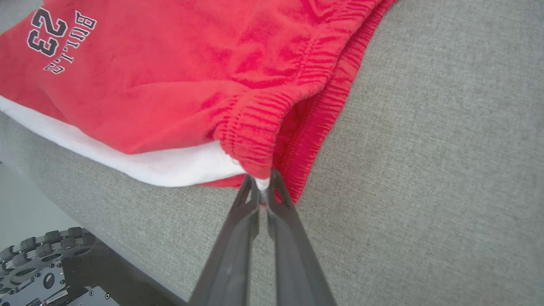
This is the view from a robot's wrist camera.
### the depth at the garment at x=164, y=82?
Somewhere near 12.6 cm.

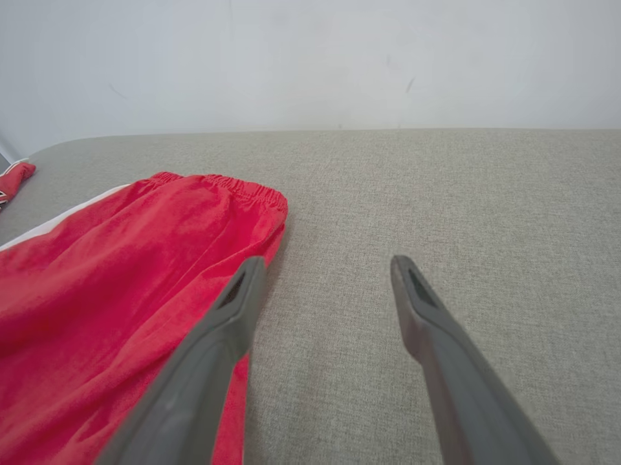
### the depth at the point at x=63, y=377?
Somewhere near 17.8 cm.

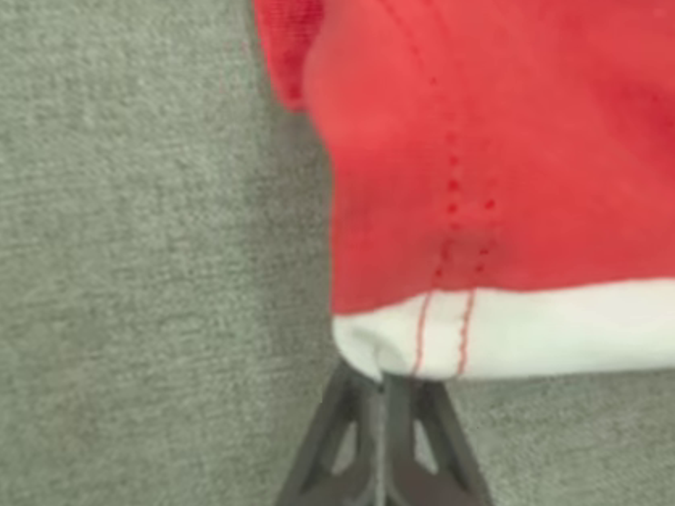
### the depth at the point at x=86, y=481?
Somewhere near 10.0 cm.

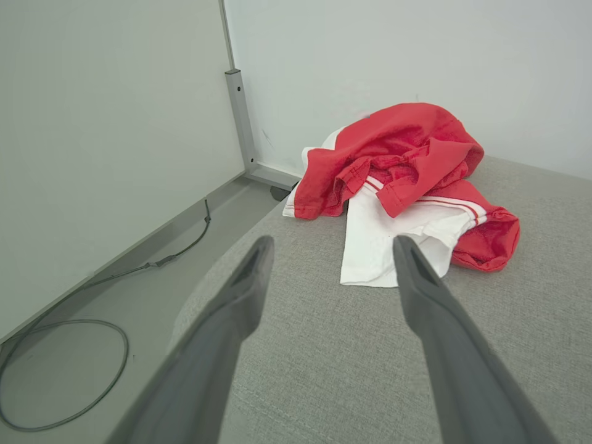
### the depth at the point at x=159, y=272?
Somewhere near 74.0 cm.

